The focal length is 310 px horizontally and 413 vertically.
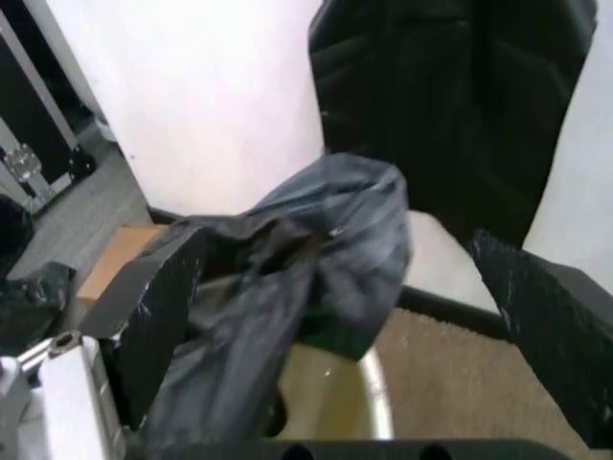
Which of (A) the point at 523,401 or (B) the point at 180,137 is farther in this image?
(B) the point at 180,137

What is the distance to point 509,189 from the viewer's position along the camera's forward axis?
365mm

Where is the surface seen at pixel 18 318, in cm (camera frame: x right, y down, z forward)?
(-67.1, 15.5, 72.8)

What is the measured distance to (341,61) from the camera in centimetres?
38.8

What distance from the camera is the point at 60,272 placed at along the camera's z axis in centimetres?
84.2

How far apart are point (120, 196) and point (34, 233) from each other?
272 millimetres

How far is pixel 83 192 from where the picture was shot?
112.4 centimetres

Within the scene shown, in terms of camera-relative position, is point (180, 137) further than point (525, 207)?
Yes

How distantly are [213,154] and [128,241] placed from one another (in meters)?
0.358

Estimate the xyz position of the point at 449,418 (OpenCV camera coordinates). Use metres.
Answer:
(0.263, 0.250, 0.548)

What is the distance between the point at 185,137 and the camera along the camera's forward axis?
696mm

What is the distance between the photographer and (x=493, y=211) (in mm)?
397

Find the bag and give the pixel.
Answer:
(316, 254)

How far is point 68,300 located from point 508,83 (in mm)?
1017

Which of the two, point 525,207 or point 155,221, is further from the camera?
point 155,221

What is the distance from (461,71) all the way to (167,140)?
62.6cm

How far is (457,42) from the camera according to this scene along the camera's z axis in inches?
13.91

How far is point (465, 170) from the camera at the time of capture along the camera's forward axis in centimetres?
41.3
